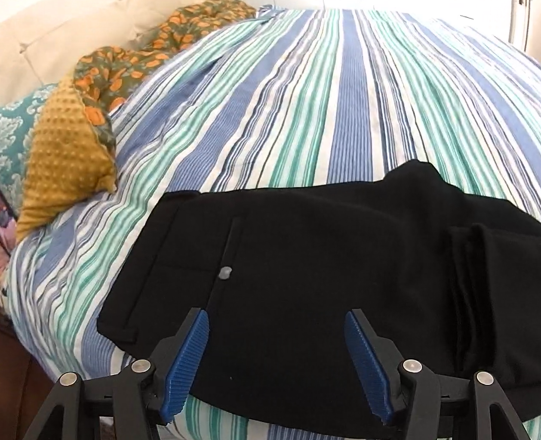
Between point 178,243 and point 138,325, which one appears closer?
point 138,325

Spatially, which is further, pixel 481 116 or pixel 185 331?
pixel 481 116

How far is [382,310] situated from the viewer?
18.0cm

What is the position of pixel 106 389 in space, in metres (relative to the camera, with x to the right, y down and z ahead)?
(-0.053, 0.052, 0.060)

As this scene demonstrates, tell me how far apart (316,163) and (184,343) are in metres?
0.262

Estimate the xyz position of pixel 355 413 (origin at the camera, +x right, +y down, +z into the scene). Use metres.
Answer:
(0.055, 0.123, 0.132)

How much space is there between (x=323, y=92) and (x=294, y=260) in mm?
338

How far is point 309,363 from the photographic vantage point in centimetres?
15.9

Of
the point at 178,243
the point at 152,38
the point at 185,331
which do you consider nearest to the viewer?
the point at 185,331

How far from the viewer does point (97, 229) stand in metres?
0.316

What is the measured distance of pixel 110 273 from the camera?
0.865 feet

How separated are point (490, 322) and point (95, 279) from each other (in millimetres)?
389

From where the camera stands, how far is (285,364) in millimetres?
161

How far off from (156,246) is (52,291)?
7.52 inches

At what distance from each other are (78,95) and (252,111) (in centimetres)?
30.4

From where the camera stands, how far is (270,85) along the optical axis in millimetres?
464

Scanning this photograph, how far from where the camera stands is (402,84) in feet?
1.381

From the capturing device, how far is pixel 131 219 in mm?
314

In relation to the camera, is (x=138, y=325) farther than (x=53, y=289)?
No

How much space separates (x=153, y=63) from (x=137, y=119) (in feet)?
0.706

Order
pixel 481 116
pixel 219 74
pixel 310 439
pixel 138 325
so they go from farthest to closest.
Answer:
1. pixel 219 74
2. pixel 481 116
3. pixel 138 325
4. pixel 310 439

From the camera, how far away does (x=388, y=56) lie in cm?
53.5

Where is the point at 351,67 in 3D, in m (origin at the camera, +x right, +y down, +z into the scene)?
(0.171, -0.334, 0.492)
